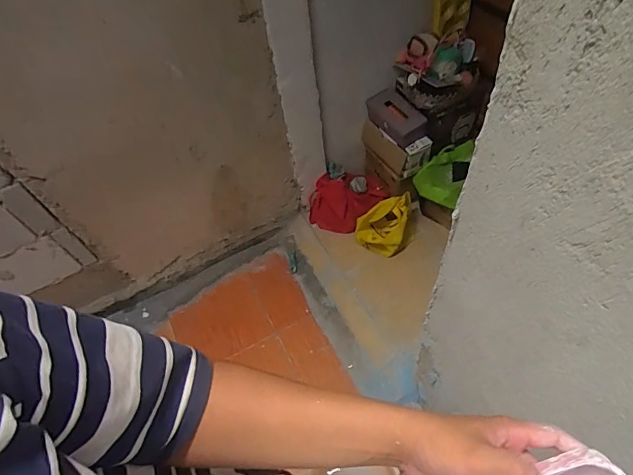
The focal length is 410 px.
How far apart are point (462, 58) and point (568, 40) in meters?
1.24

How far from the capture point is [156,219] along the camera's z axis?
1549 millimetres

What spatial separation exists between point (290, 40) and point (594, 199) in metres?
1.18

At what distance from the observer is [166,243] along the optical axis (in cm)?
160.8

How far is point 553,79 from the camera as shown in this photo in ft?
1.30

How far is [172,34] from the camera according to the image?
42.11 inches

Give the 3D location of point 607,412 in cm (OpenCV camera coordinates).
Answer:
(40.5, 24.4, 53.2)

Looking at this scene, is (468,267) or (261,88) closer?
(468,267)

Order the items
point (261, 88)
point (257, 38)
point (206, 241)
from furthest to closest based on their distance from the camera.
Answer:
point (206, 241)
point (261, 88)
point (257, 38)

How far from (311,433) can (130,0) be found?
3.193ft

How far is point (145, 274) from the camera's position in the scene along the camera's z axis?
1607 millimetres

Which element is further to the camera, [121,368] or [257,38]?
[257,38]

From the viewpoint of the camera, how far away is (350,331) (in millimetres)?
1524

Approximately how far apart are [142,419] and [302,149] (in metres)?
1.39

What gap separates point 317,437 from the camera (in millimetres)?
355

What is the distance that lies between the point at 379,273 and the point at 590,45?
126.1cm

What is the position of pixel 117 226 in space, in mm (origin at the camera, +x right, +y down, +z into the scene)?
(-668, -38, 1451)

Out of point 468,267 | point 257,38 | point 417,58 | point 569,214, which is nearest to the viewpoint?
point 569,214

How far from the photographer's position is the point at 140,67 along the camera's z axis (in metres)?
1.18

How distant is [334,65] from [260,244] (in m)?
0.79

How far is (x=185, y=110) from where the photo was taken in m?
1.35

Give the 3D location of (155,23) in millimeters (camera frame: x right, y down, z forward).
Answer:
(-386, -518, 1030)

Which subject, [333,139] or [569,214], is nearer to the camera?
[569,214]
